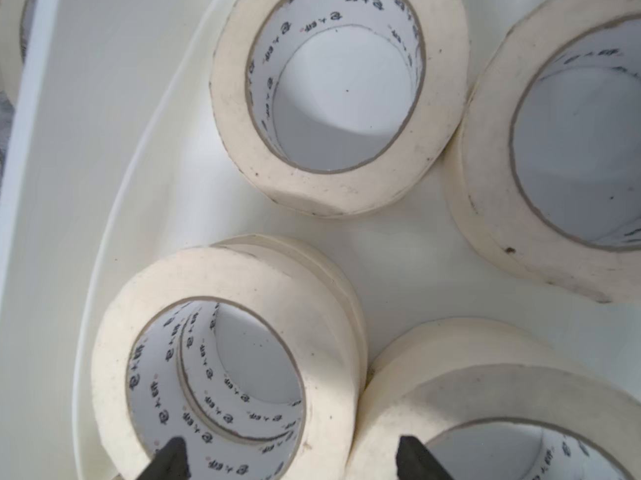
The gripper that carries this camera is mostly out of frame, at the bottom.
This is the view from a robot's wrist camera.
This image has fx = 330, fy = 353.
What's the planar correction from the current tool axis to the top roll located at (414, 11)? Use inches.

In the end effector's frame, pointing the fingers straight at the top roll located at (414, 11) calls for a shift of 2.0 inches to the right and 4.6 inches up.

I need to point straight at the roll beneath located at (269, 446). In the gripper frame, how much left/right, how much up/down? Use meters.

You'd move 0.014 meters to the left and 0.059 meters down.

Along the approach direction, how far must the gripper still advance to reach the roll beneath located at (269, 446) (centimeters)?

Roughly 4.7 centimeters.

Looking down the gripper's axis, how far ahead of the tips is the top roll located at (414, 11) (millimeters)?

That'd be 111 millimeters.

